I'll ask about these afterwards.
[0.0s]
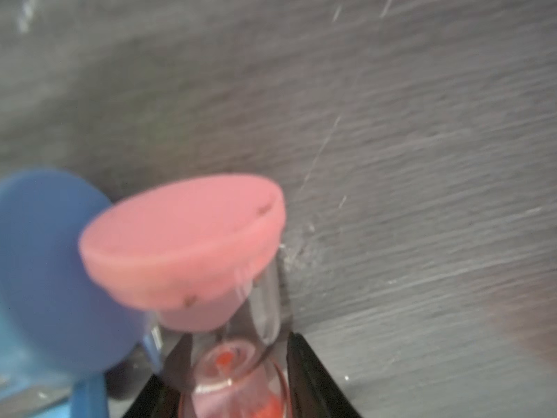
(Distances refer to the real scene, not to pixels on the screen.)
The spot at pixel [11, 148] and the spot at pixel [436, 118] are 125 mm apart.
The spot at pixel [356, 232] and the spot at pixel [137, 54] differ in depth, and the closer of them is the spot at pixel [137, 54].
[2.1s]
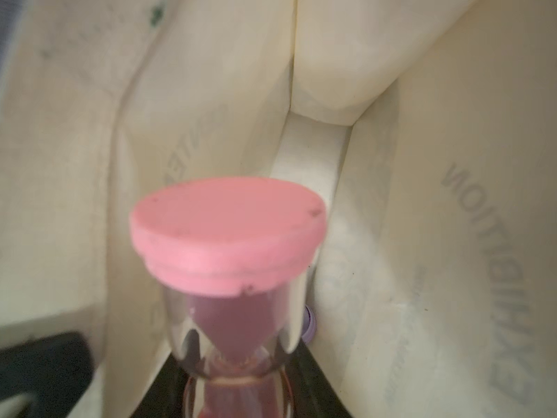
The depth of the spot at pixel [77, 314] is 60 mm.
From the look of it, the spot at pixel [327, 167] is 249 mm from the camera.
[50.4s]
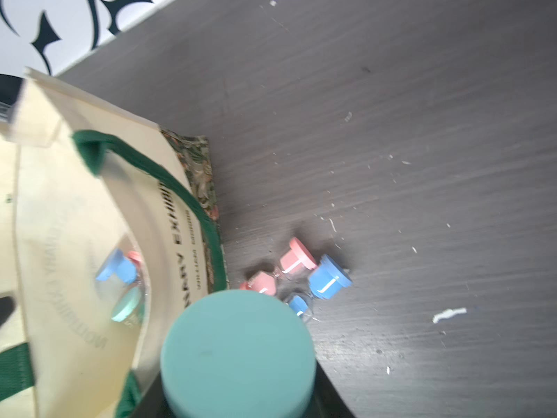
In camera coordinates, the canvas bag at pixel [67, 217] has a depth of 254 mm.
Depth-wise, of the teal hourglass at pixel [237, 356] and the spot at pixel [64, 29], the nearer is the teal hourglass at pixel [237, 356].
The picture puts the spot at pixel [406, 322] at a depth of 298 mm.
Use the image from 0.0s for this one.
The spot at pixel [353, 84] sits 71 mm from the camera.
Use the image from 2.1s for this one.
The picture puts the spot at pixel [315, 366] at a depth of 76 mm.
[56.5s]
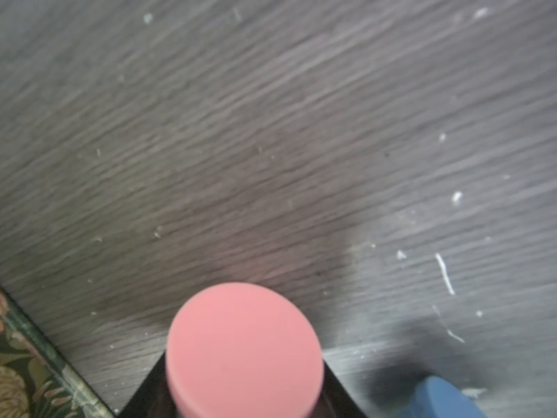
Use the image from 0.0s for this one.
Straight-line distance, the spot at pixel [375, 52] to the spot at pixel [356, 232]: 53 mm.
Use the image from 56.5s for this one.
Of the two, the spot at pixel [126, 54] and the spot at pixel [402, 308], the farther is the spot at pixel [402, 308].
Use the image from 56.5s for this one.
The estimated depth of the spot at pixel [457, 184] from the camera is 72 mm.
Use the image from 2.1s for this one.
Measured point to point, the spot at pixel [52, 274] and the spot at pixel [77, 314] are 14 mm apart.
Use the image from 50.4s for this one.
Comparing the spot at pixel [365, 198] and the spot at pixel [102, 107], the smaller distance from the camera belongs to the spot at pixel [102, 107].
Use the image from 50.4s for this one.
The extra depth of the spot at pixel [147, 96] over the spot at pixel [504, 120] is 134 mm.
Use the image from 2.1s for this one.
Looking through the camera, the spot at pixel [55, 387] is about 53 mm away.
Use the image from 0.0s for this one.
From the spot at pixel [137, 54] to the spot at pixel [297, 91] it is 43 mm.
